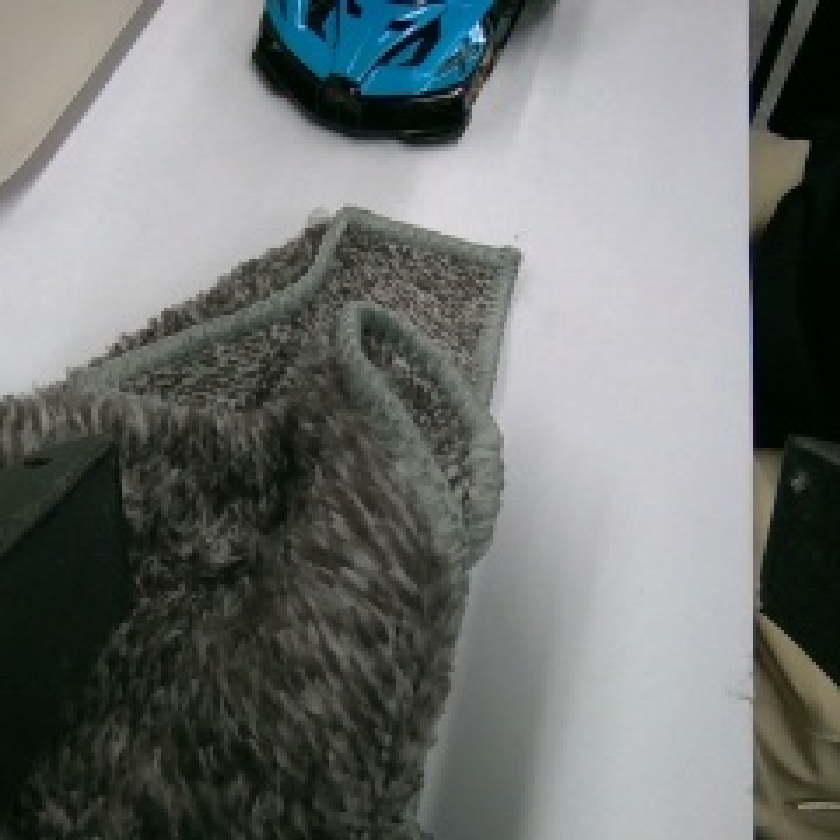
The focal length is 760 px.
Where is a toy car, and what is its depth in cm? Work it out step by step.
Position in the image: (379, 61)
Endpoints: (264, 70), (488, 70)
Size in pixels = 488 - 264 = 224 px
True size ≈ 6.4 cm
Distance from the camera = focal length × true size / size in pixels = 760 × 6.4 / 224 = 21.7 cm
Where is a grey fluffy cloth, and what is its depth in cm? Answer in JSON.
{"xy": [292, 397], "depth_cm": 14.0}
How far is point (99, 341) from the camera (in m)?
0.182
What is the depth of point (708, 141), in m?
0.233
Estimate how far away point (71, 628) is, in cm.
8.0
